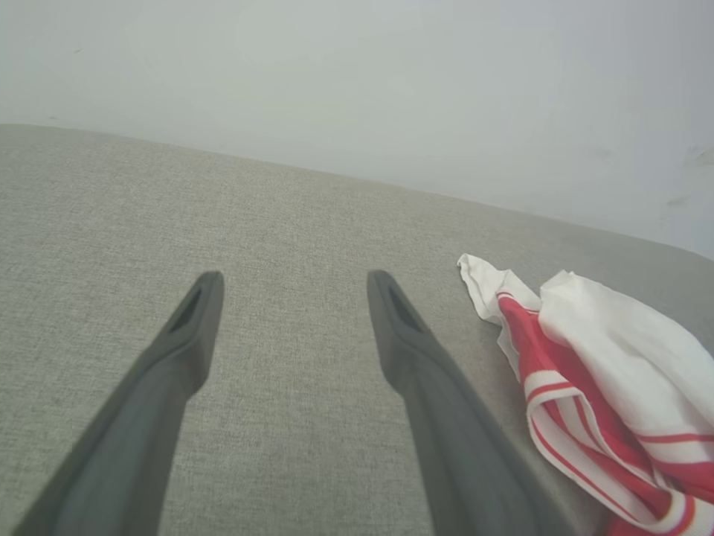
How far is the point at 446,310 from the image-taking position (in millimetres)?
290

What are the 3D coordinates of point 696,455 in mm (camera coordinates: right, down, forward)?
(158, 87, 183)

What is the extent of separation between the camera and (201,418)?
6.98 inches

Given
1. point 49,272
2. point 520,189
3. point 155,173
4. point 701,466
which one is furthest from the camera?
point 520,189

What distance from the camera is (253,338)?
0.218 m

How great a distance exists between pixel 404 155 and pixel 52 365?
55.8 centimetres

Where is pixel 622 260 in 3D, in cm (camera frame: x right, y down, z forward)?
(31.4, -1.0, 47.0)

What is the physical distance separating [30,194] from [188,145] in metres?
0.326

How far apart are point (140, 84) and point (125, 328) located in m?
0.459

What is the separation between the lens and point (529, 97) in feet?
1.907

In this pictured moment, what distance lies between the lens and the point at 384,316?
91 millimetres

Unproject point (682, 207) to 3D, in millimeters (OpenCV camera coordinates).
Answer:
(624, -117, 758)

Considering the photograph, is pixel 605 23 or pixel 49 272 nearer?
pixel 49 272

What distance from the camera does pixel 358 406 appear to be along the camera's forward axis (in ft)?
0.683

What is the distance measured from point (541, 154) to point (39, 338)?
0.712 meters

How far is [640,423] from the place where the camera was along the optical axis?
0.199m

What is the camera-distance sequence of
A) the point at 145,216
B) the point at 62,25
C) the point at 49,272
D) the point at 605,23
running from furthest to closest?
1. the point at 605,23
2. the point at 62,25
3. the point at 145,216
4. the point at 49,272

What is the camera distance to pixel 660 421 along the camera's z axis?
19.5 cm

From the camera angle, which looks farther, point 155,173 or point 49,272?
point 155,173

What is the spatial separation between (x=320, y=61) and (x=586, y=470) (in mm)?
527

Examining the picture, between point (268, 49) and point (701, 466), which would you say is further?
point (268, 49)

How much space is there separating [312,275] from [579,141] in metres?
0.584

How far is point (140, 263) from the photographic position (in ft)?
0.771
